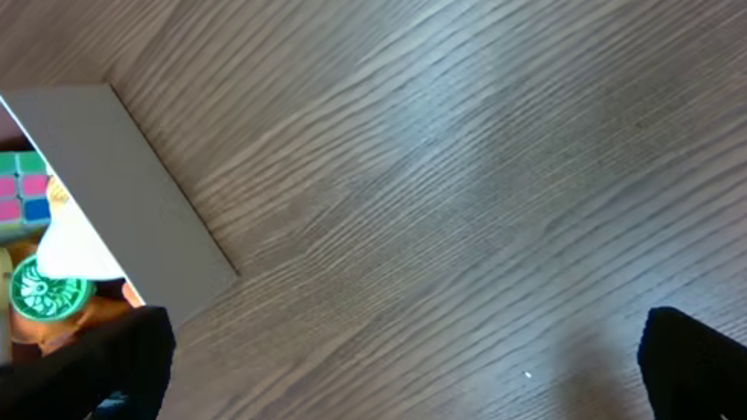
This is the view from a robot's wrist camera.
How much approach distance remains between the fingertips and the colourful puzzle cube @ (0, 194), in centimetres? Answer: About 23.9cm.
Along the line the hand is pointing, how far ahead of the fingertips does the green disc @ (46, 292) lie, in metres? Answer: About 0.213m.
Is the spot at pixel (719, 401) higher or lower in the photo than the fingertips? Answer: Lower.
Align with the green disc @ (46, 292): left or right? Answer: Left.
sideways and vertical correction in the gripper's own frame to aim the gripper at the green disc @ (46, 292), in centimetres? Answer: Left by 26.2cm / down by 17.2cm.
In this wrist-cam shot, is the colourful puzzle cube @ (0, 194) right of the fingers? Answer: Nope.
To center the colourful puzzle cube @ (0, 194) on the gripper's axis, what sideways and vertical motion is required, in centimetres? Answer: Left by 29.3cm / down by 10.3cm.
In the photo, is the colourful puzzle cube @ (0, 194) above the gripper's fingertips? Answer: Yep.
